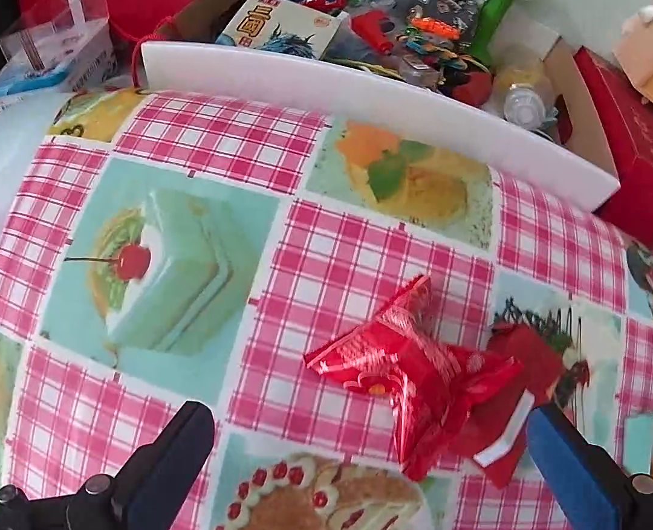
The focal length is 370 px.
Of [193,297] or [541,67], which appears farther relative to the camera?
[541,67]

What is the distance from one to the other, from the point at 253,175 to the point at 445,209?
0.123 meters

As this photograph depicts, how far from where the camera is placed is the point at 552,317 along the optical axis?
0.205m

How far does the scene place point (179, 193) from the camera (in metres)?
0.212

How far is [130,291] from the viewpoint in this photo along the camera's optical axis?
0.184m

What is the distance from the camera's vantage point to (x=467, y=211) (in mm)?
228

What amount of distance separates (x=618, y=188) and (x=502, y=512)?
10.73 inches

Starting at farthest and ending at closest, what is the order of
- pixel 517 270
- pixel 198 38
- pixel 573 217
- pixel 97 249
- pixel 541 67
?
pixel 541 67, pixel 198 38, pixel 573 217, pixel 517 270, pixel 97 249

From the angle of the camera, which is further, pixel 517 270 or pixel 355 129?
pixel 355 129

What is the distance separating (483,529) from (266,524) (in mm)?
119

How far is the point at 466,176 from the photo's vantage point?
242 millimetres

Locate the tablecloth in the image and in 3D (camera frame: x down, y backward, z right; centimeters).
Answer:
[382,259], at (-0.3, -20.9, 3.2)

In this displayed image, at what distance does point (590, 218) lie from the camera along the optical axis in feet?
0.811

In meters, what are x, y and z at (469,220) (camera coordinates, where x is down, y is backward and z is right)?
(-0.030, -0.225, 0.091)

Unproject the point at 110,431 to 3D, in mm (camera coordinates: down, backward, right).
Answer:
(83, -158, -117)

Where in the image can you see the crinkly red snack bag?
[412,380]

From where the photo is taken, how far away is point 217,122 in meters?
0.238

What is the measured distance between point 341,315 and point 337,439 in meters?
0.065

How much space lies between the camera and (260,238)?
20.4 cm
